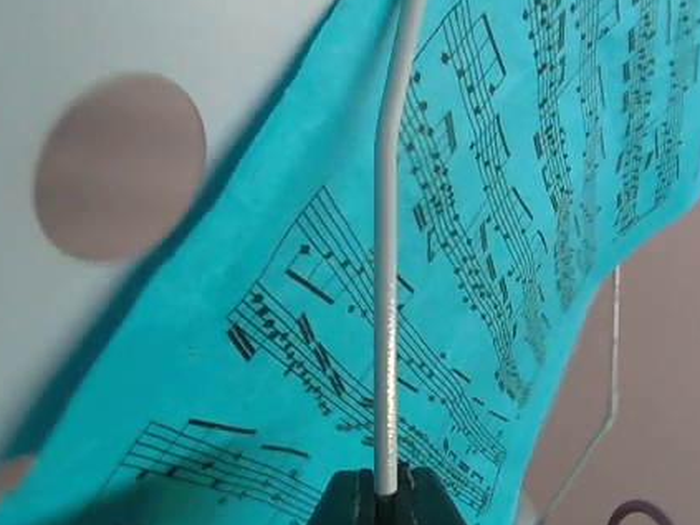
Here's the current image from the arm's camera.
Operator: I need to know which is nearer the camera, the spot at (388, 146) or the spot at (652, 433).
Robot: the spot at (388, 146)
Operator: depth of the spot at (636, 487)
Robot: approx. 73.5 centimeters
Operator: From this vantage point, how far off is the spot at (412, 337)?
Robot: approx. 13.3 centimeters
